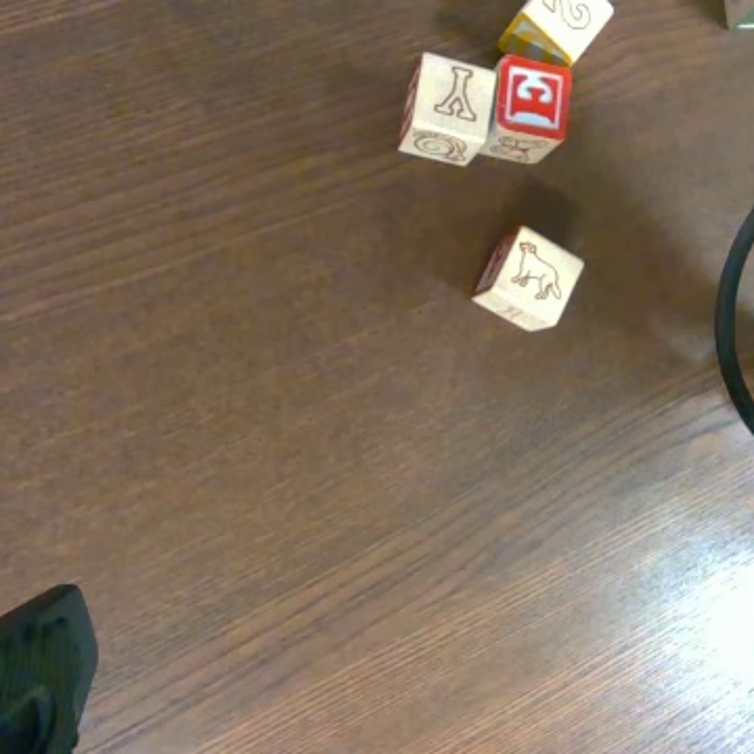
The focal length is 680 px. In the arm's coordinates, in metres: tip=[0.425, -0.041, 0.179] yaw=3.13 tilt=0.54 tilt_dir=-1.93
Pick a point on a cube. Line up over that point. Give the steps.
Cube: pixel (451, 103)
Where the gripper would land: (336, 481)
Offset right in the image ≈ 0.040 m
Offset up in the image ≈ 0.147 m
Image right, in the arm's axes = (cos(yaw), sin(yaw)) = (cos(3.13), sin(3.13)) = (-1.000, 0.012)
Image up, in the arm's axes = (-sin(yaw), cos(yaw)) = (-0.012, -1.000)
Move = offset right × image right + offset up × image up = 0.040 × (-1.000, 0.012) + 0.147 × (-0.012, -1.000) = (-0.042, -0.147) m
New position = tip + move = (0.425, -0.041) + (-0.042, -0.147) = (0.383, -0.188) m
Distance to move = √((-0.042)² + (-0.147)²) = 0.153 m
Lined up before the move (within 0.02 m)? 0.153 ≥ 0.02, so no
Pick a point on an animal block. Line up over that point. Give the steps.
Animal block: pixel (551, 32)
Where the gripper would land: (336, 481)
Offset right in the image ≈ 0.082 m
Offset up in the image ≈ 0.182 m
Image right, in the arm's axes = (cos(yaw), sin(yaw)) = (cos(3.13), sin(3.13)) = (-1.000, 0.012)
Image up, in the arm's axes = (-sin(yaw), cos(yaw)) = (-0.012, -1.000)
Move = offset right × image right + offset up × image up = 0.082 × (-1.000, 0.012) + 0.182 × (-0.012, -1.000) = (-0.084, -0.181) m
New position = tip + move = (0.425, -0.041) + (-0.084, -0.181) = (0.341, -0.222) m
Distance to move = √((-0.084)² + (-0.181)²) = 0.200 m
Lined up before the move (within 0.02 m)? 0.200 ≥ 0.02, so no
